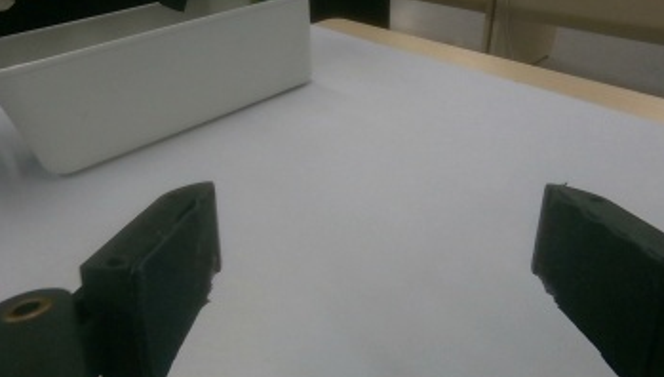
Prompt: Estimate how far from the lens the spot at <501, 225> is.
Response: Looks like 261 millimetres.

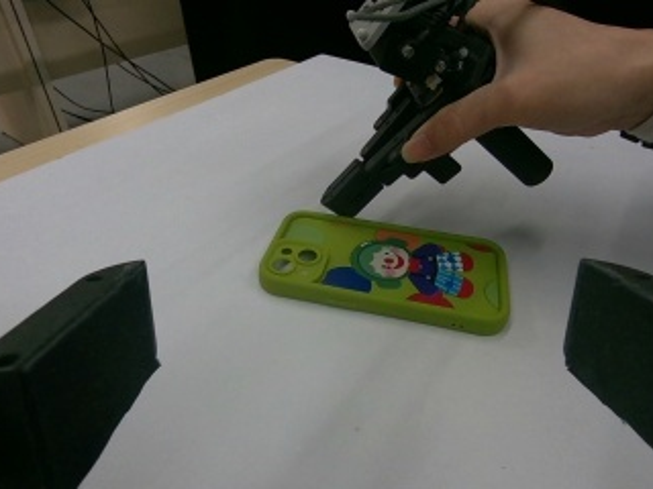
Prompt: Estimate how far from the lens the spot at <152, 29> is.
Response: Looks like 1681 millimetres.

